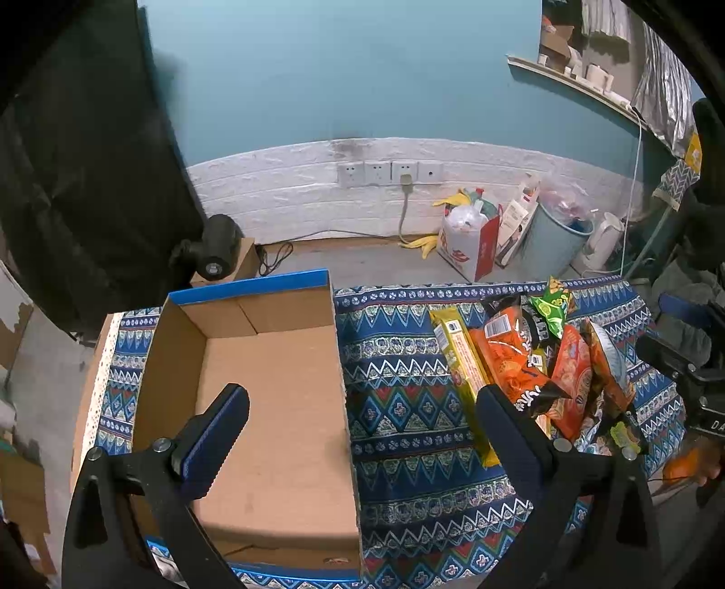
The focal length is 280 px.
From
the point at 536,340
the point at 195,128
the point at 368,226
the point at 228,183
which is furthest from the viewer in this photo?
the point at 368,226

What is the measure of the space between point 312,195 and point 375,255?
0.315m

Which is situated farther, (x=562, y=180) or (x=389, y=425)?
(x=562, y=180)

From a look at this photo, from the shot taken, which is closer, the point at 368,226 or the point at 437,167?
the point at 437,167

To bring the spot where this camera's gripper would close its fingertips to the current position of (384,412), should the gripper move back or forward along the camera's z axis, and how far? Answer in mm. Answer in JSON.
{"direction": "forward", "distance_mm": 172}

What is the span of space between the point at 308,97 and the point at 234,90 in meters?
0.221

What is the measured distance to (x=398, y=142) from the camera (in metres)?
0.727

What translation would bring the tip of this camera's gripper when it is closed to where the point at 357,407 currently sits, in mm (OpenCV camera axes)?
(-3, 87, 186)

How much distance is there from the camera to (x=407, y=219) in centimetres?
96.2

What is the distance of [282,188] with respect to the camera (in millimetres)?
838

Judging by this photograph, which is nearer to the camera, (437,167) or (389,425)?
(389,425)

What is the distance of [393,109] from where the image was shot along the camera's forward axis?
0.644m

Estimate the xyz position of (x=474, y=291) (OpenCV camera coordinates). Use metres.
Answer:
(0.175, -0.021, 0.405)

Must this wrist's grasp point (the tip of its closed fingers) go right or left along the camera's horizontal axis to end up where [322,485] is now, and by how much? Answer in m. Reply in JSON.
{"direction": "left", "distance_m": 0.043}

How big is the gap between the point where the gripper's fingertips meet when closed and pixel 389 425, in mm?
193

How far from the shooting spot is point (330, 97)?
1.993 ft

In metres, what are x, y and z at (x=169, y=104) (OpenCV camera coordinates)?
(-0.579, -0.606, 0.520)

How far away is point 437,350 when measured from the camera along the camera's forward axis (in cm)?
36.4

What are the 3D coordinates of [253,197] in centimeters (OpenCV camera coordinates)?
(-36.4, -36.6, 85.0)

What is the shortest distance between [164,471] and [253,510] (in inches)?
11.20

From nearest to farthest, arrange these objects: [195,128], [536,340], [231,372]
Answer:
[536,340]
[231,372]
[195,128]

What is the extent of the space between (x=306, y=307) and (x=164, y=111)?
0.811 m

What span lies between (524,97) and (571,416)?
87.3cm

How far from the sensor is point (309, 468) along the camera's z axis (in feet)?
0.914

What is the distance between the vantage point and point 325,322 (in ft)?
1.256

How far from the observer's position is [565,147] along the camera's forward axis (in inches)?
26.49

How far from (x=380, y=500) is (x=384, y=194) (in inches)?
33.99
